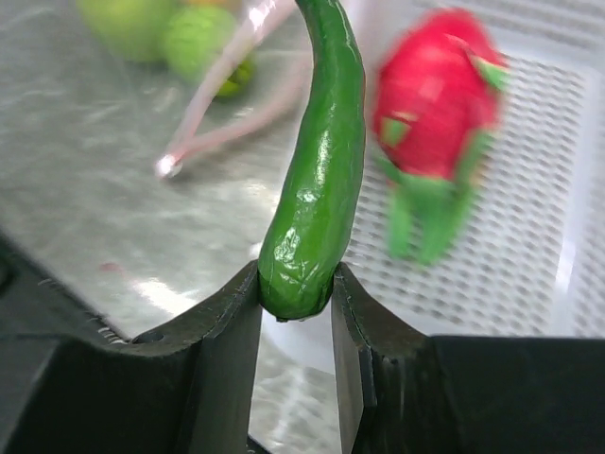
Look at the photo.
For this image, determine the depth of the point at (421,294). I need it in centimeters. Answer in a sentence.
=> From the viewpoint of this photo, the point at (421,294) is 30.1 cm away.
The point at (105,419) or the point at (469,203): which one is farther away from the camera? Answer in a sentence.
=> Between the point at (105,419) and the point at (469,203), the one lying at greater depth is the point at (469,203).
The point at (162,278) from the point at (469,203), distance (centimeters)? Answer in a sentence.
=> From the point at (162,278) to the point at (469,203) it is 25.3 cm.
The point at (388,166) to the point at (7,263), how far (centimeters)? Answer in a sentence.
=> Going straight from the point at (388,166) to the point at (7,263) covers 32.2 cm.
